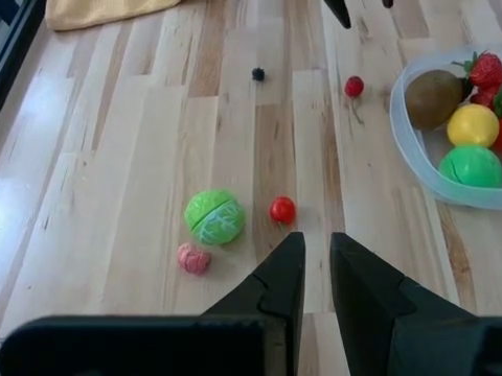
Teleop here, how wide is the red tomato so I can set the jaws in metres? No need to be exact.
0.02 m
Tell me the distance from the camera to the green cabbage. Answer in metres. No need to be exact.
0.28 m
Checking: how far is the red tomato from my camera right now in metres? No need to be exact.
0.30 m
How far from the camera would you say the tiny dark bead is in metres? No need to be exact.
0.39 m
